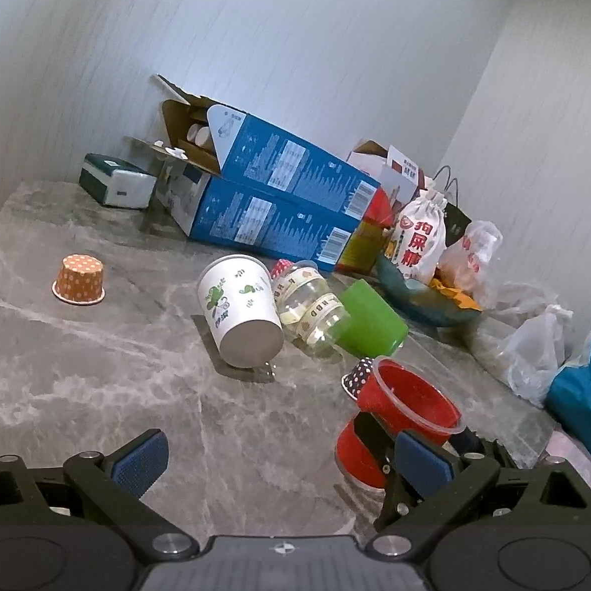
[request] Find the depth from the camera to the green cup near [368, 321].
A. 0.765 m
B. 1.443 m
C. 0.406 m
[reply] C
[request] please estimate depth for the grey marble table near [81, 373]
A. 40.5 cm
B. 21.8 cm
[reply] B
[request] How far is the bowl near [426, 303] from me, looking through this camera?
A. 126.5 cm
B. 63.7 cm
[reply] B
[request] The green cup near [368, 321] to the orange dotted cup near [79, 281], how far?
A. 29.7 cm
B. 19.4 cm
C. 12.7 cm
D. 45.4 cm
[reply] A
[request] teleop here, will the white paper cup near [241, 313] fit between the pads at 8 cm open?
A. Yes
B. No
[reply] A
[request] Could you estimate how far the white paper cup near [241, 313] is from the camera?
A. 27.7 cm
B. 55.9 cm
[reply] A
